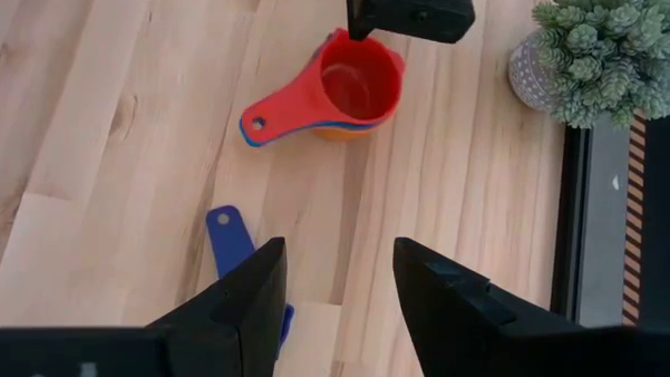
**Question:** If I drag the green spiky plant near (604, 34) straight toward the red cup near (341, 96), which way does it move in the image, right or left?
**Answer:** left

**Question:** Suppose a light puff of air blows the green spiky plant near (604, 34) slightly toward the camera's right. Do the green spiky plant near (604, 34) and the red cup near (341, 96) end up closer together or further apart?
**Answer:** further apart

